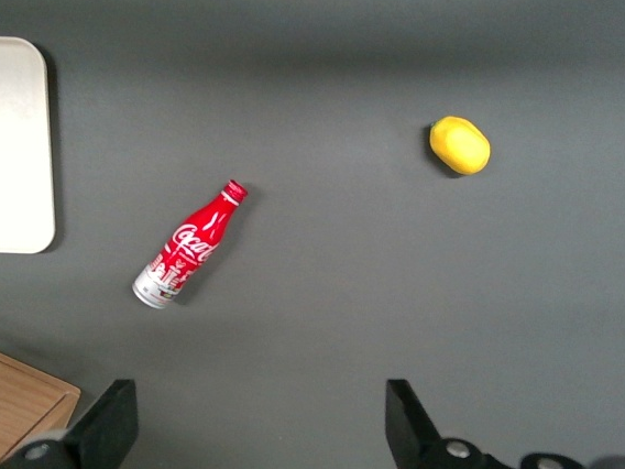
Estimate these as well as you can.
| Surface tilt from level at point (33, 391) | 88° |
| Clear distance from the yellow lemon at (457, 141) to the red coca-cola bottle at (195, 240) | 236mm |
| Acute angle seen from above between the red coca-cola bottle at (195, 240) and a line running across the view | 49° |
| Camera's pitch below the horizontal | 80° |
